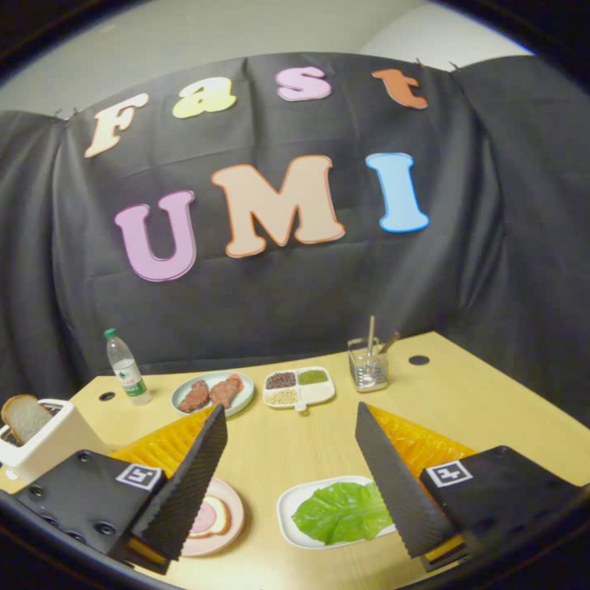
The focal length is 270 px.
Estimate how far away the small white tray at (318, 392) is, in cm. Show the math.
Actual size ≈ 16.1 cm
Edges: (262, 395), (334, 385)
Size in the image = √((334 - 262)² + (395 - 385)²) = 73 px
Distance from the camera = focal length · actual size / size in the image = 270 · 16.1 / 73 = 59.5 cm
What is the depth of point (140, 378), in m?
0.581
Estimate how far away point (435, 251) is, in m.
0.788
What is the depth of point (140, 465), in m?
0.064
